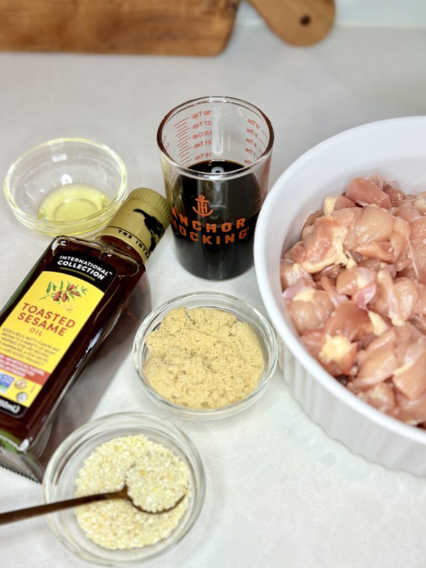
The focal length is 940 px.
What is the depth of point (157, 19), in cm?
65.7
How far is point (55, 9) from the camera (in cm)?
65.1
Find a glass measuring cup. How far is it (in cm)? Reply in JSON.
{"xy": [214, 182], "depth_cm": 50.3}
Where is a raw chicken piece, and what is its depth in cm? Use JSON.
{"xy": [309, 309], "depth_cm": 47.5}
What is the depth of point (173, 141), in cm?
54.2
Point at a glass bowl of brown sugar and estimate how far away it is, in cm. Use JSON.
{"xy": [206, 355], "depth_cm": 50.7}
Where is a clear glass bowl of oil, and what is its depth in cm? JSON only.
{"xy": [66, 187], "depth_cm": 60.7}
